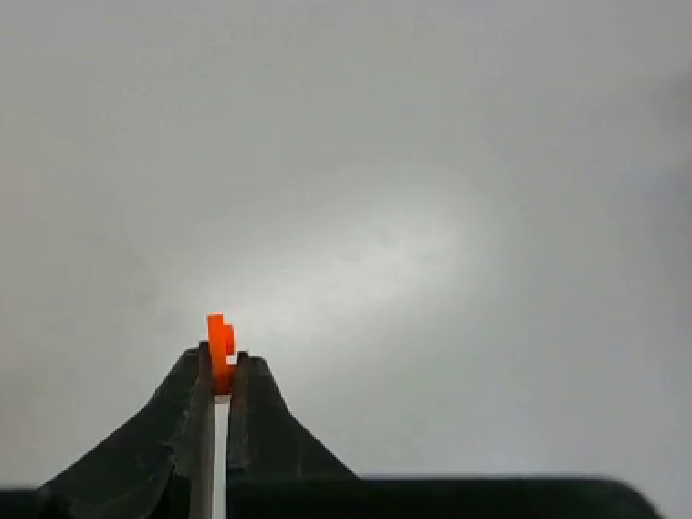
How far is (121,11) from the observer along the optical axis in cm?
36.9

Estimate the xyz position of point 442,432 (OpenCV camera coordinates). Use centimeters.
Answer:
(5.2, 9.5, 39.9)

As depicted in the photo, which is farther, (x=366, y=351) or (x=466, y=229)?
(x=466, y=229)

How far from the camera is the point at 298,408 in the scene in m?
0.372

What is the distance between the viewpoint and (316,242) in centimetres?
38.9

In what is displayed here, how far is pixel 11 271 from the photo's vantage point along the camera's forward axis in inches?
13.02

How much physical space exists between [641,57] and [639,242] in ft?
0.398

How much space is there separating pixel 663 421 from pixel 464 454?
0.136m

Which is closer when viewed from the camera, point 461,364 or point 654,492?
point 461,364

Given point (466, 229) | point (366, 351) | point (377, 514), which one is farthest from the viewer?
point (466, 229)

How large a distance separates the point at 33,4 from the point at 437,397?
0.979 ft

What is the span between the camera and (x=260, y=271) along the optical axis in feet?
1.232

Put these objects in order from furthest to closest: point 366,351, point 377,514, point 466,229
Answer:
point 466,229 > point 366,351 > point 377,514

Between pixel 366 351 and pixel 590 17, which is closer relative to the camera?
pixel 366 351

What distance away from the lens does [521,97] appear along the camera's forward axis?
17.69 inches

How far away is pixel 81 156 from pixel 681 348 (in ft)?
1.227

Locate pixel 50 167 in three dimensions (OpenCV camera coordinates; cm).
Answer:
(-14.8, -4.6, 34.4)

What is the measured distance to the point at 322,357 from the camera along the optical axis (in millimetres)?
381

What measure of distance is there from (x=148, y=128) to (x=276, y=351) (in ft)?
0.439

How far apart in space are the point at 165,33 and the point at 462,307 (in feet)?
0.729

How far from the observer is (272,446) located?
92 mm

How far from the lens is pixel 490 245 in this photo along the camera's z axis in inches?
16.81

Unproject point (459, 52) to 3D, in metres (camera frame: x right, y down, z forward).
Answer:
(0.066, -0.123, 0.438)
